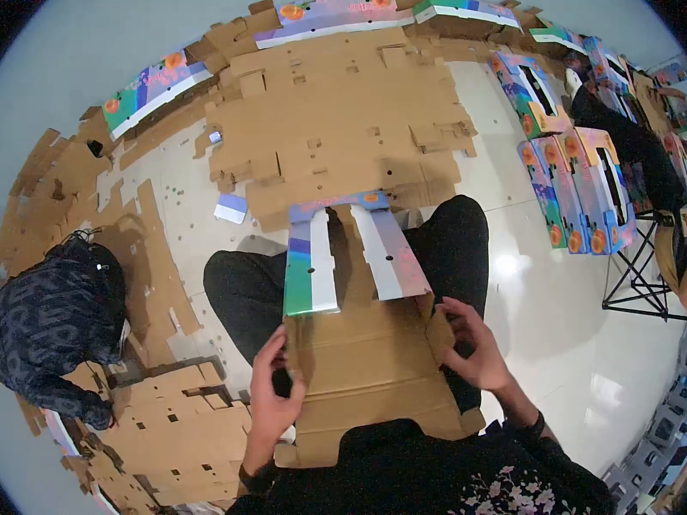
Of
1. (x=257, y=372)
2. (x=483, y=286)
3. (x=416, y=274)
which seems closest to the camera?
(x=257, y=372)

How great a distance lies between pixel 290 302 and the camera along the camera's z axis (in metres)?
0.420

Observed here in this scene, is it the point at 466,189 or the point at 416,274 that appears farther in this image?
the point at 466,189

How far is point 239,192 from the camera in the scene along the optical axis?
2.513ft

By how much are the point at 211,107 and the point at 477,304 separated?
0.972 m

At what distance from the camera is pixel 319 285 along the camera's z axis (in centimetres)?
44.1

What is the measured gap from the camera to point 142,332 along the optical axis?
0.773 meters

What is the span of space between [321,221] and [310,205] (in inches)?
3.61

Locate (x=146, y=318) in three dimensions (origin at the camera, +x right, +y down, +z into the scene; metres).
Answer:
(-0.751, 0.219, 0.776)

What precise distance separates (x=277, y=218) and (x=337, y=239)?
0.209 metres

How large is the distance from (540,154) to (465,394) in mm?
814

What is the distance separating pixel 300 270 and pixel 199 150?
2.198ft

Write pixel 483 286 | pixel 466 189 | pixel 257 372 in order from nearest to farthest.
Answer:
pixel 257 372 < pixel 483 286 < pixel 466 189

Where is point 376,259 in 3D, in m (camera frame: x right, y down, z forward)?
(0.060, 0.003, 0.477)

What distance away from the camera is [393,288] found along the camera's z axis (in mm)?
417

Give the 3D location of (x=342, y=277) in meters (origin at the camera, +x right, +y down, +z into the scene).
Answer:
(-0.003, 0.046, 0.597)

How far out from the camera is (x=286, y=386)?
0.341 metres

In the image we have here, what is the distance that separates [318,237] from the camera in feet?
1.814

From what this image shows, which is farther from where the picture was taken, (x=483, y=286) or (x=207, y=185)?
(x=207, y=185)

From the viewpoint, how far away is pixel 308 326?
48.4 cm

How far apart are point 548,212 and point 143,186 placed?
1.523 m

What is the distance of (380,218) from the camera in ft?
1.964

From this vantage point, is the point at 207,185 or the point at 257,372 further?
the point at 207,185
